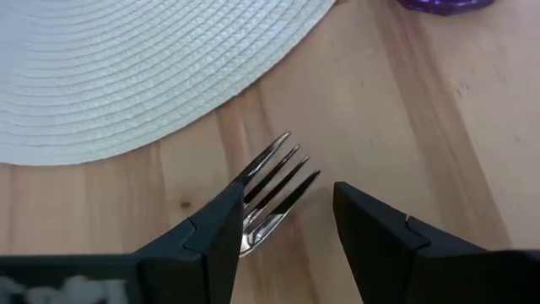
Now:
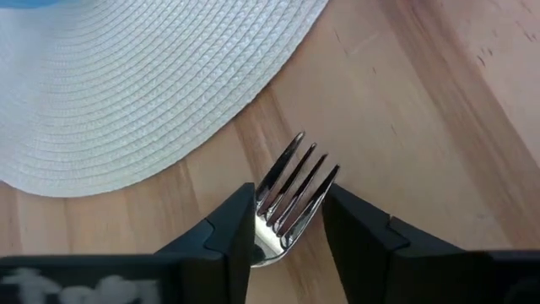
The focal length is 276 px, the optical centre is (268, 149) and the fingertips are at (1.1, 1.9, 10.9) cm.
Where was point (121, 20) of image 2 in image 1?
out of view
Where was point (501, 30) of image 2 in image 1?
[479, 70]
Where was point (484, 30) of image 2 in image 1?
[464, 67]
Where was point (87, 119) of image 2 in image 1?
[55, 84]
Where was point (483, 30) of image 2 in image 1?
[463, 67]
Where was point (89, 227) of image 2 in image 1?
[37, 201]
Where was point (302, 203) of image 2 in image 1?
[275, 202]
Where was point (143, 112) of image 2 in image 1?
[121, 86]
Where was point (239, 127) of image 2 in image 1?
[220, 118]
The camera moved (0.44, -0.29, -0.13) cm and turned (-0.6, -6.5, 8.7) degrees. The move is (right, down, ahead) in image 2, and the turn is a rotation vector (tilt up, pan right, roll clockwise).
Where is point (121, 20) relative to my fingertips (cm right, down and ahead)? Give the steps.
Match in image 1: out of view, so can't triangulate
Depth by eye ≈ 16.8 cm
Right of the camera ≈ -9.1 cm
Down from the camera ≈ -7.9 cm
Offset = (right, down, depth) - fingertips = (-9.1, -7.9, 16.8) - (1.1, 1.9, 10.9) = (-10.2, -9.8, 5.9) cm
Between the fingers? no
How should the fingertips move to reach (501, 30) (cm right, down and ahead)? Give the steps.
Match in image 1: (479, 70)
Lens distortion: small
Without the rotation = (479, 70) rotated by (0.6, 6.5, -8.7) degrees = (518, 22)
Shift in x = 518 - 501 = 17 px
Pixels from centre = 518 - 268 = 250 px
Depth = (focal length * move right - pixels from centre * move ahead) / shift = (276 * 0.44 - 250 * (-0.13)) / 17 = (121.44 - (-32.5)) / 17 = 153.94 / 17 = 9.1 cm
Right of the camera ≈ 7.8 cm
Down from the camera ≈ -3.9 cm
Offset = (right, down, depth) - fingertips = (7.8, -3.9, 9.1) - (1.1, 1.9, 10.9) = (6.7, -5.8, -1.8) cm
Between the fingers? no
